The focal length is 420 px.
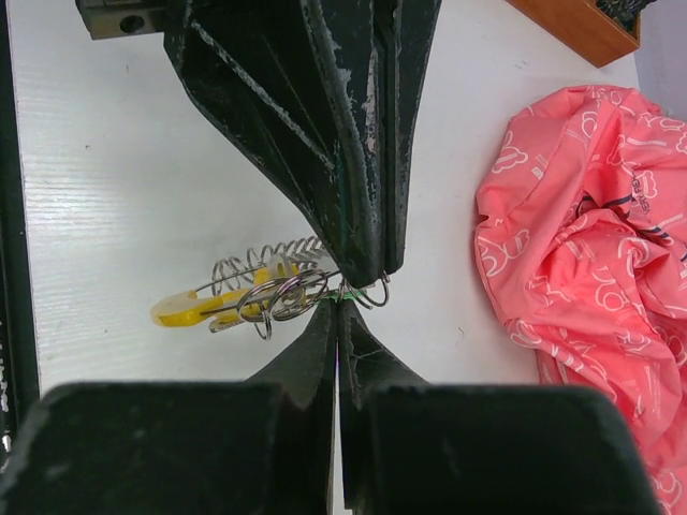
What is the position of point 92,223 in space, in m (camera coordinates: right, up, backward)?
(-0.147, 0.021, -0.245)

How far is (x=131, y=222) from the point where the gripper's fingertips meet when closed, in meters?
0.17

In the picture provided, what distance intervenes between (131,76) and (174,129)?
40mm

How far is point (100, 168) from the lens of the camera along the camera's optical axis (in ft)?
0.82

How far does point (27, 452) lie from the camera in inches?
1.27

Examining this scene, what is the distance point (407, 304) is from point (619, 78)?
46.4 cm

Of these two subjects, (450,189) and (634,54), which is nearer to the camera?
(450,189)

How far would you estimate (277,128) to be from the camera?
11.2 cm

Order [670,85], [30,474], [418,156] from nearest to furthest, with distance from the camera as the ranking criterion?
1. [30,474]
2. [418,156]
3. [670,85]

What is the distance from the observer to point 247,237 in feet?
0.94

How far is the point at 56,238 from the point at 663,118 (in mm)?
628

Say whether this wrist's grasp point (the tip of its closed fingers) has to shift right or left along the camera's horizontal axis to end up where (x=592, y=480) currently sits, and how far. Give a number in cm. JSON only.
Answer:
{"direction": "right", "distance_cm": 2.0}

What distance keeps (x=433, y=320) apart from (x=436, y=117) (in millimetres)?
184

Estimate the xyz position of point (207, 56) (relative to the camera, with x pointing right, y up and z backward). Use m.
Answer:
(-0.036, 0.053, -0.110)

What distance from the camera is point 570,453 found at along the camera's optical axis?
32mm

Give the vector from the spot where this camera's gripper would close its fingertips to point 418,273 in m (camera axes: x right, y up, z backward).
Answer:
(0.065, 0.005, -0.204)

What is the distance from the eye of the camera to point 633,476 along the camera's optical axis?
3.1cm

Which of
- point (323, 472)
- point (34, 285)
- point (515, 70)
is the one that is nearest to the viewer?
point (323, 472)

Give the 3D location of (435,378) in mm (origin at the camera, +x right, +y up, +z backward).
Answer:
(77, -100, -350)

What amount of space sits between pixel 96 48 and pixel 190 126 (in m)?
0.07

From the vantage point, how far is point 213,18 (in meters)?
0.10

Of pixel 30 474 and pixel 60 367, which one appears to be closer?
pixel 30 474

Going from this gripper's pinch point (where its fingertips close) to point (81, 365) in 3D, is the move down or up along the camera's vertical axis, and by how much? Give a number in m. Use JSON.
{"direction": "down", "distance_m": 0.043}

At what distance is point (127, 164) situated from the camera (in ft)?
0.84

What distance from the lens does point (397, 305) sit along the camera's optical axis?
340 mm

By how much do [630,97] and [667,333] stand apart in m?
0.28

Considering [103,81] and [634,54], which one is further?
[634,54]
